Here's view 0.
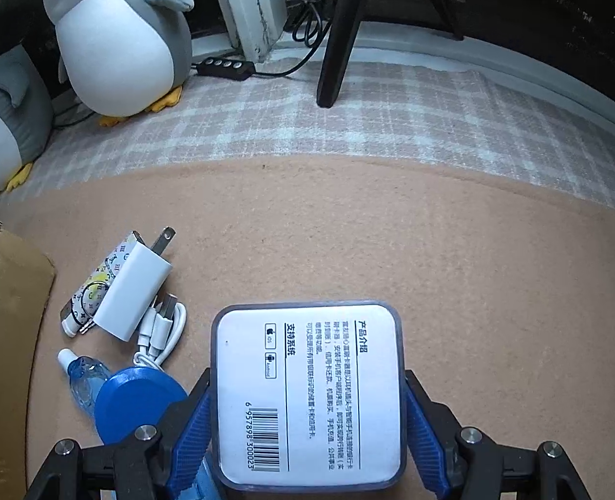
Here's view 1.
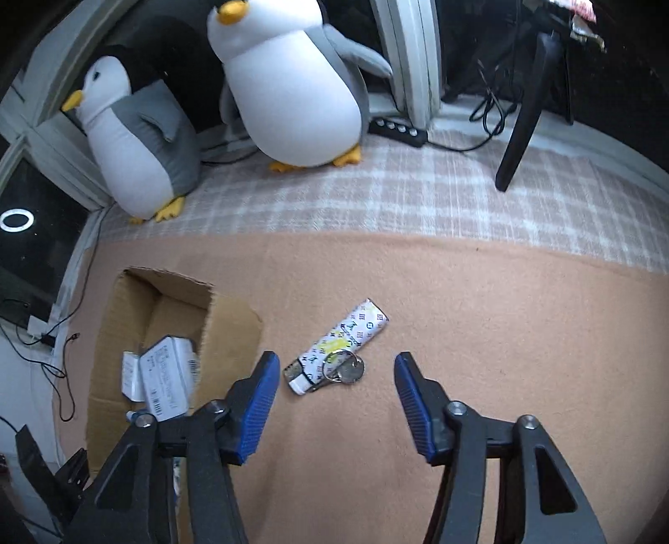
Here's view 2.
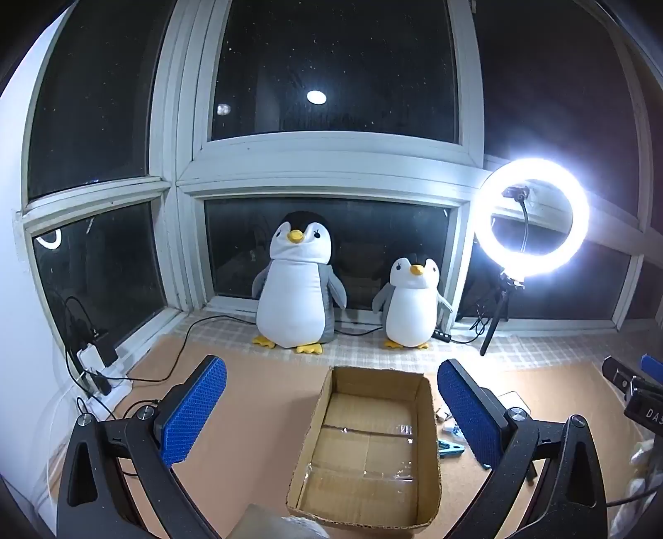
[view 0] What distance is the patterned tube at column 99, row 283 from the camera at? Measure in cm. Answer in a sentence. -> The distance between the lens and the patterned tube at column 99, row 283 is 15.4 cm.
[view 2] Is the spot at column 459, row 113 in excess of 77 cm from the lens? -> No.
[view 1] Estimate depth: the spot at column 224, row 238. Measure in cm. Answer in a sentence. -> Measured from the camera, the spot at column 224, row 238 is 25.2 cm away.
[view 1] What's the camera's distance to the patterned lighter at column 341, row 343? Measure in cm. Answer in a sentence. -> Along the camera's viewing axis, the patterned lighter at column 341, row 343 is 17.1 cm out.
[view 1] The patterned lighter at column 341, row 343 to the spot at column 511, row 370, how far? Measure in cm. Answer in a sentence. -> The direct distance between the patterned lighter at column 341, row 343 and the spot at column 511, row 370 works out to 12.3 cm.
